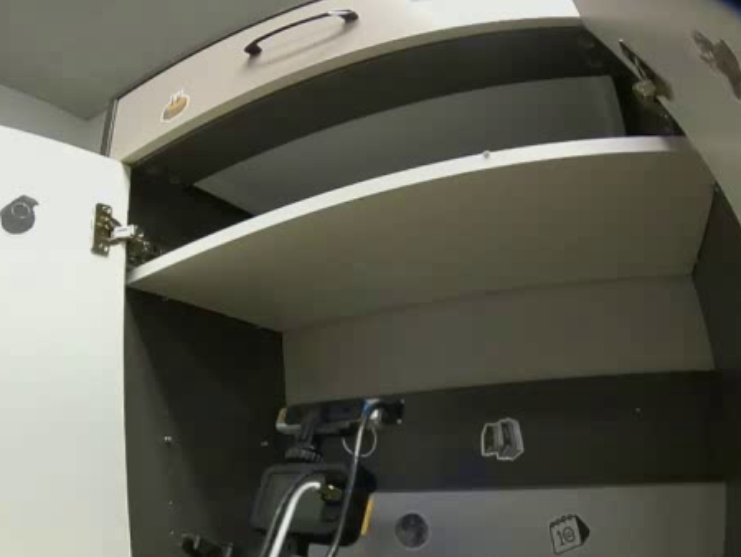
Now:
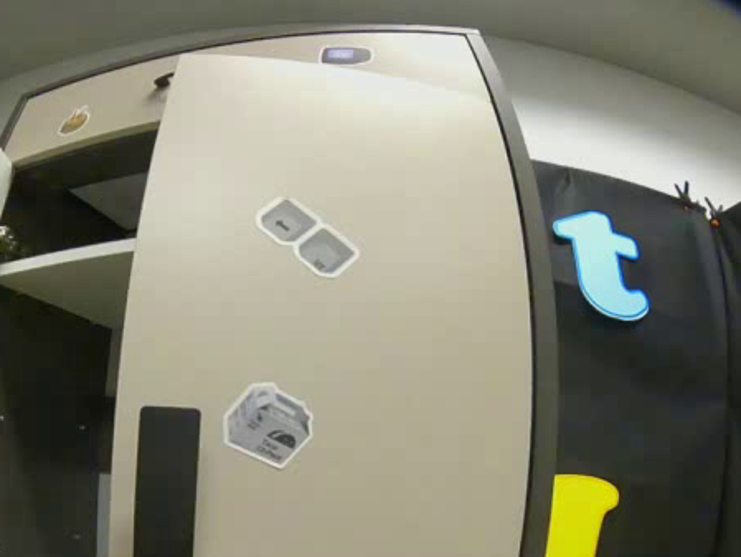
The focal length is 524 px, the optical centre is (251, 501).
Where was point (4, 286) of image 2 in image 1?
[147, 292]
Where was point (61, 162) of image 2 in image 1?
[174, 151]
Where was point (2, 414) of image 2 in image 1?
[167, 436]
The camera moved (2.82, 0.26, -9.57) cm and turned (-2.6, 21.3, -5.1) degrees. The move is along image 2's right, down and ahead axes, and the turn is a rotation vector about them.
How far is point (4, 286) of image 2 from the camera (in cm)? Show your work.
Same point in image 1: (147, 292)
Lens distortion: too large to triangulate
Depth ≈ 49.8 cm
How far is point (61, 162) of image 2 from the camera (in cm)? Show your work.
Same point in image 1: (174, 151)
Lens distortion: too large to triangulate
Depth ≈ 44.8 cm
